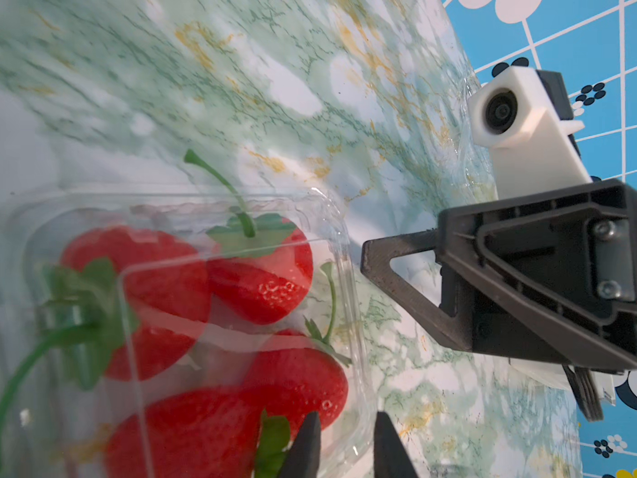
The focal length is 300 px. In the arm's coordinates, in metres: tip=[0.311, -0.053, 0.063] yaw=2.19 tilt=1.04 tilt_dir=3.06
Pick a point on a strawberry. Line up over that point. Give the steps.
Strawberry: pixel (203, 425)
Where the gripper would land: (288, 416)
Gap right in the image ≈ -0.029 m
Gap up in the image ≈ 0.002 m
Image right, in the arm's axes = (cos(yaw), sin(yaw)) = (cos(2.19), sin(2.19)) = (-0.580, 0.814)
Image up, in the arm's axes = (-sin(yaw), cos(yaw)) = (-0.814, -0.580)
Move = gap right · image right + gap up · image up = -0.029 · (-0.580, 0.814) + 0.002 · (-0.814, -0.580) = (0.015, -0.025) m
Goal = tip + move = (0.311, -0.053) + (0.015, -0.025) = (0.326, -0.078) m
Distance to move = √(0.015² + (-0.025)²) = 0.029 m
Already lined up (within 0.02 m)? 0.029 ≥ 0.02, so no
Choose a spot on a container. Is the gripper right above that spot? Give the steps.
Container: pixel (97, 451)
Where the gripper would land: (288, 416)
Gap right in the image ≈ -0.050 m
Gap up in the image ≈ -0.005 m
Image right, in the arm's axes = (cos(yaw), sin(yaw)) = (cos(2.19), sin(2.19)) = (-0.580, 0.814)
Image up, in the arm's axes = (-sin(yaw), cos(yaw)) = (-0.814, -0.580)
Move = gap right · image right + gap up · image up = -0.050 · (-0.580, 0.814) + (-0.005) · (-0.814, -0.580) = (0.033, -0.038) m
Goal = tip + move = (0.311, -0.053) + (0.033, -0.038) = (0.344, -0.091) m
Distance to move = √(0.033² + (-0.038)²) = 0.050 m
Lined up (within 0.02 m)? 0.050 ≥ 0.02, so no
